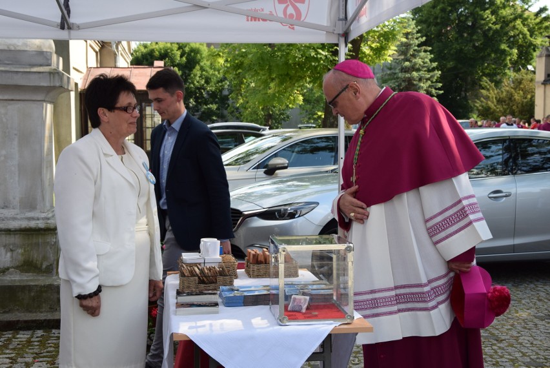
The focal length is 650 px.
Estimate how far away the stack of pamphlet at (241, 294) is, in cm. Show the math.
Opposite edges: (219, 297), (269, 295)
Real size ≈ 23.7 cm
Size in pixels = √((269 - 219)² + (297 - 295)²) = 50 px
Depth = focal length × real size / size in pixels = 650 × 23.7 / 50 = 308.1 cm
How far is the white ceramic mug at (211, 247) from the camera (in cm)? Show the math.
Opposite edges: (199, 246), (220, 246)
Real size ≈ 10.9 cm
Size in pixels = 220 - 199 = 21 px
Depth = focal length × real size / size in pixels = 650 × 10.9 / 21 = 337.4 cm
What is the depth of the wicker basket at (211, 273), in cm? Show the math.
Opposite edges: (178, 274), (237, 272)
Real size ≈ 28.2 cm
Size in pixels = √((237 - 178)² + (274 - 272)²) = 59 px
Depth = focal length × real size / size in pixels = 650 × 28.2 / 59 = 310.7 cm
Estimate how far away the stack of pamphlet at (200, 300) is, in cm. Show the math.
Opposite edges: (175, 303), (219, 304)
Real size ≈ 19.7 cm
Size in pixels = √((219 - 175)² + (304 - 303)²) = 44 px
Depth = focal length × real size / size in pixels = 650 × 19.7 / 44 = 291.0 cm
